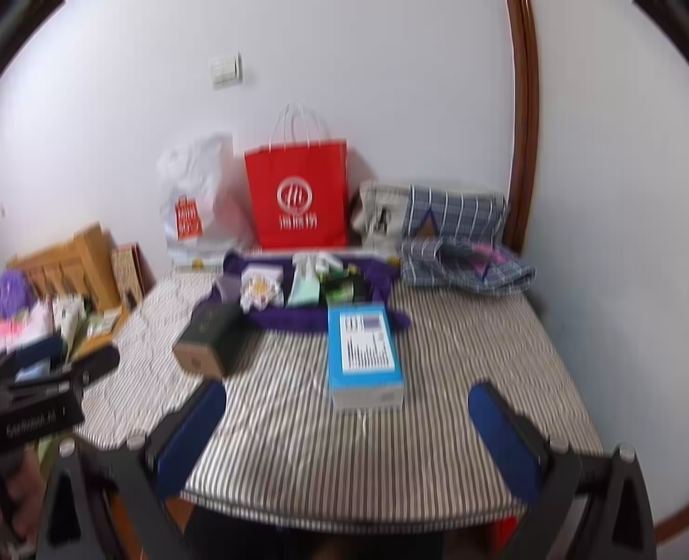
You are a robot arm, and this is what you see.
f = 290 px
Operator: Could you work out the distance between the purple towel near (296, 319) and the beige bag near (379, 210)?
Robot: 34.8 cm
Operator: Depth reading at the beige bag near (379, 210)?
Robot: 66.7 cm
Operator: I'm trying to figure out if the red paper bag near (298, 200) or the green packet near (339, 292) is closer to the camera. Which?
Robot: the green packet
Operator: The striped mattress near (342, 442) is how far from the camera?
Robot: 30.5 cm
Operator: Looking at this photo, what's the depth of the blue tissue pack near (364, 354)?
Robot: 35.2 cm
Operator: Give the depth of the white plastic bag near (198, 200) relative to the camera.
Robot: 61.0 cm
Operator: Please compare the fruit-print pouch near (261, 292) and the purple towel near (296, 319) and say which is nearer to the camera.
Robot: the purple towel
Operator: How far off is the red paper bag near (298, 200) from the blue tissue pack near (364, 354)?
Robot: 43.5 cm
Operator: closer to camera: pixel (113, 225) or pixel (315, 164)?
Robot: pixel (315, 164)
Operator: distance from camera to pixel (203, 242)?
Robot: 66.2 cm
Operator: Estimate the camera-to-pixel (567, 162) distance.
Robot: 46.7 cm
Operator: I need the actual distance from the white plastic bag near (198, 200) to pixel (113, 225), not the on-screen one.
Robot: 57.4 cm
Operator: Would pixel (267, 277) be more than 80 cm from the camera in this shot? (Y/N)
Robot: N
